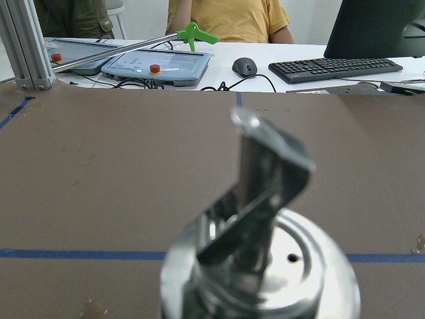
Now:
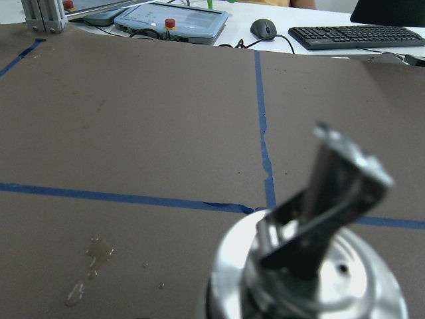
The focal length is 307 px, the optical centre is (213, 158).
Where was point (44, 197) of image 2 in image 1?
[37, 260]
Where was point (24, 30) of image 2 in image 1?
[14, 89]
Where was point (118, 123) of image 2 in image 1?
[107, 176]
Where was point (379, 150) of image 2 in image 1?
[360, 183]
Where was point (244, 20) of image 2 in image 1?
[226, 60]
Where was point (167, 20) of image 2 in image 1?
[151, 66]
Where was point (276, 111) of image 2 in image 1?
hidden
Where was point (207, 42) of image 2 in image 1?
[191, 84]
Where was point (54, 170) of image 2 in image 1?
[45, 231]
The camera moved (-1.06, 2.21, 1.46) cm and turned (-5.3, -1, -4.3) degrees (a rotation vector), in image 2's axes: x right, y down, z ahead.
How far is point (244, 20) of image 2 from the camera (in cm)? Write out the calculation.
In image 1: (226, 60)
Lens distortion: small
Without the rotation = (226, 60) rotated by (5.3, 1, 4.3) degrees = (241, 29)
Disparity in y = 29 - 20 = 9 px, too small to triangulate
Depth ~ 102.8 cm
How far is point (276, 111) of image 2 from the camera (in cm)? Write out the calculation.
In image 1: hidden, so can't triangulate
Depth ~ 45.0 cm
